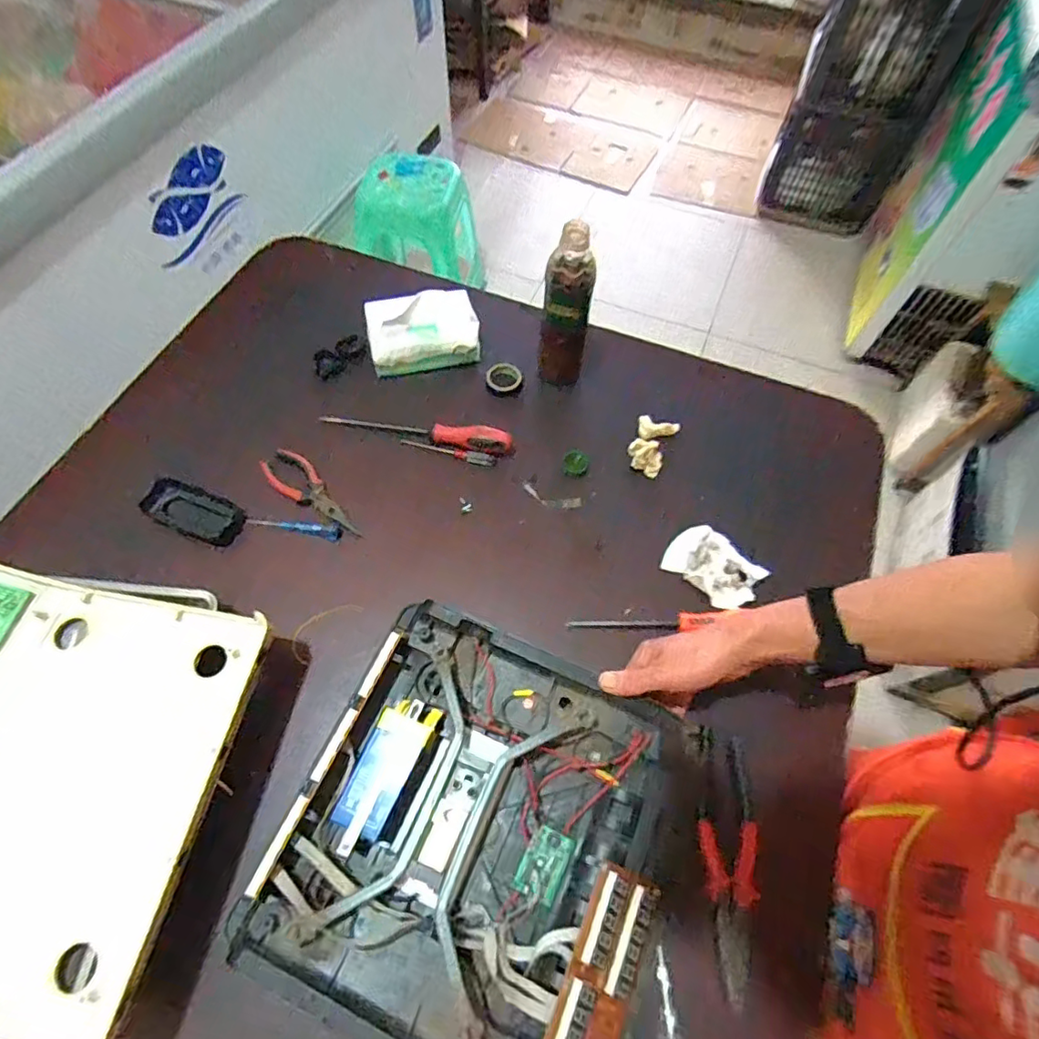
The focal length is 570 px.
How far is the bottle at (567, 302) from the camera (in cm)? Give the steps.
Edge pixels: (579, 219), (552, 384)
Physical size across the line of sight ~ 20.8 cm
Apparent size = sqrt((579 - 552)**2 + (384 - 219)**2) = 167 px
Depth = focal length * physical size / apparent size = 570 * 20.8 / 167 = 71.0 cm
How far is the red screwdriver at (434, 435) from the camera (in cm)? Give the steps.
Edge pixels: (322, 416), (512, 447)
Physical size across the line of sight ~ 24.1 cm
Apparent size = sqrt((512 - 322)**2 + (447 - 416)**2) = 193 px
Depth = focal length * physical size / apparent size = 570 * 24.1 / 193 = 71.2 cm
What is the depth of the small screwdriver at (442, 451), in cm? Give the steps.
Edge pixels: (401, 444), (496, 462)
Physical size across the line of sight ~ 12.2 cm
Apparent size = sqrt((496 - 401)**2 + (462 - 444)**2) = 97 px
Depth = focal length * physical size / apparent size = 570 * 12.2 / 97 = 71.7 cm
